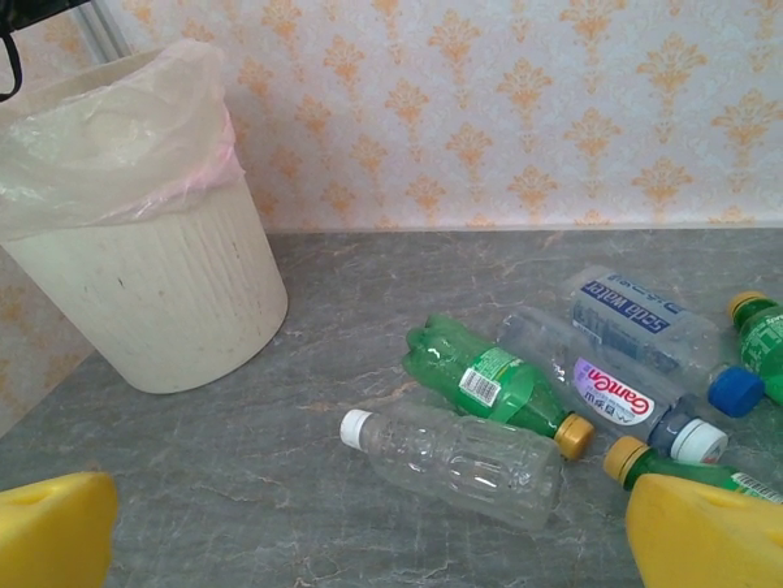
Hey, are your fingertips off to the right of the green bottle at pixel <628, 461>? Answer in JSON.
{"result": false}
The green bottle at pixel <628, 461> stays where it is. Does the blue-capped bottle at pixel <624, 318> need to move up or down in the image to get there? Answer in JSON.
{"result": "down"}
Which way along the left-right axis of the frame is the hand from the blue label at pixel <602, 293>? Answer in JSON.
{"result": "left"}
